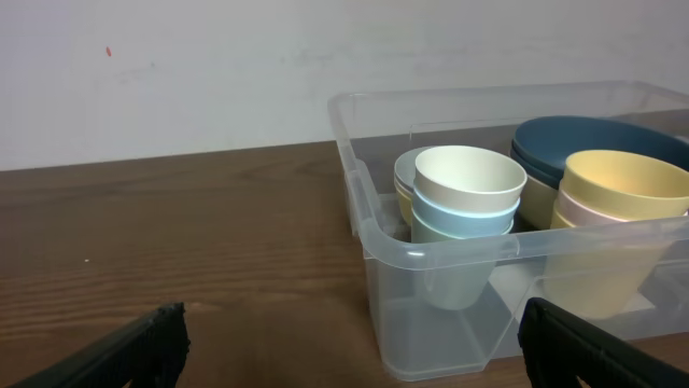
The lateral offset of the container seen at (438,343) from the gripper fingertips is 6.2 centimetres to the right.
The separation between the fingertips and the light blue cup seen at (460,224) measures 15.8 centimetres.
In camera coordinates, the container seen at (438,343) has a depth of 23.1 centimetres.
Aiming the end effector at the container seen at (438,343) requires, in the camera image, a move down.
